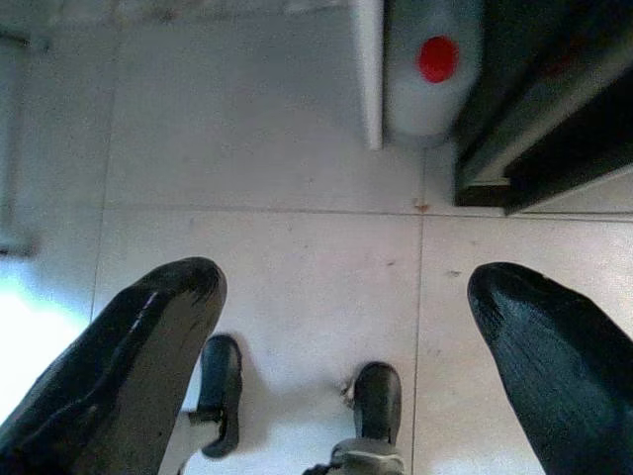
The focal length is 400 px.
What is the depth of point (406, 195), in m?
0.669
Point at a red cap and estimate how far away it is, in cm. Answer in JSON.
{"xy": [435, 64], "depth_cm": 45.6}
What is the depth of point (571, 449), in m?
0.068
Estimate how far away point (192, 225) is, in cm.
71.8
